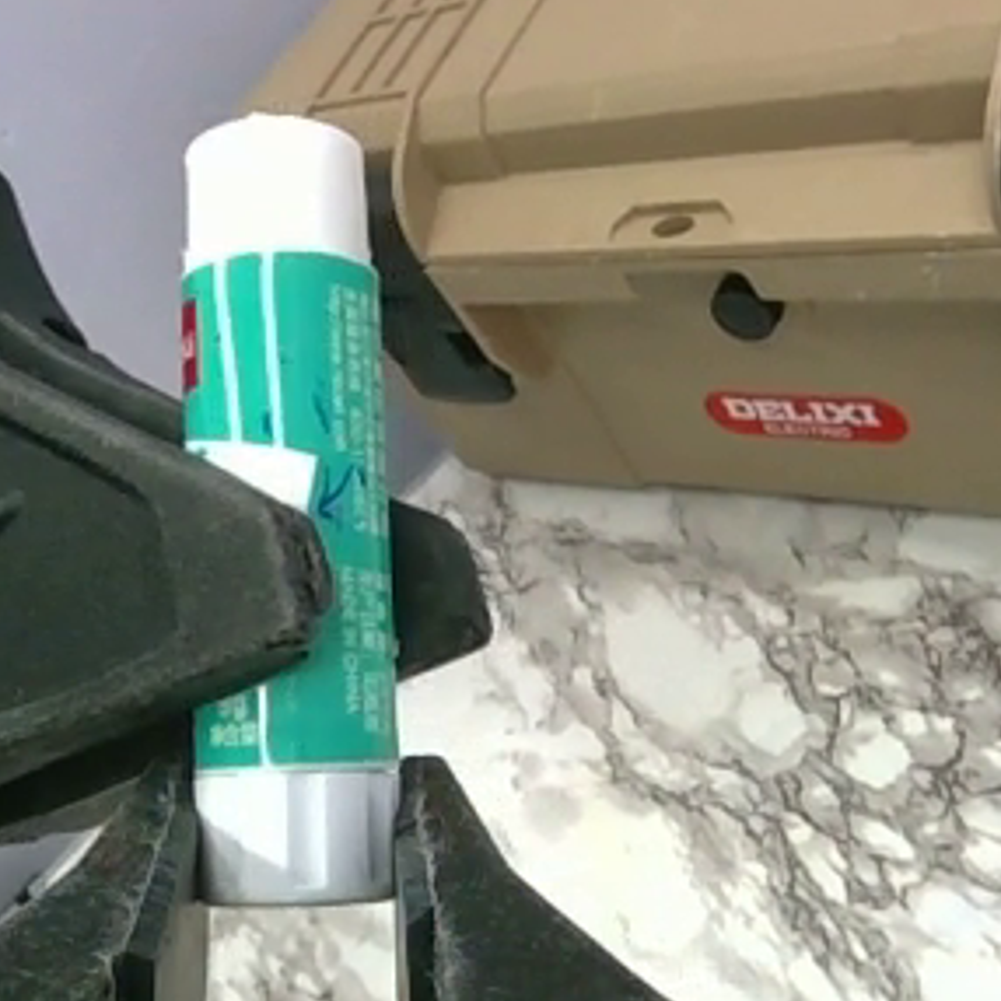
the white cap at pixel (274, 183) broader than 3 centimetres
no
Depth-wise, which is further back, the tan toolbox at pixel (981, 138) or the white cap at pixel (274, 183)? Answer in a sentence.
In this photo, of the tan toolbox at pixel (981, 138) and the white cap at pixel (274, 183), the more distant one is the tan toolbox.
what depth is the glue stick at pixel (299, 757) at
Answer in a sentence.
The distance between the lens and the glue stick at pixel (299, 757) is 12 centimetres.
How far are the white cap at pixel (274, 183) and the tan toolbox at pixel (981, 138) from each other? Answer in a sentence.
From the white cap at pixel (274, 183) to the tan toolbox at pixel (981, 138) it is 30 centimetres.
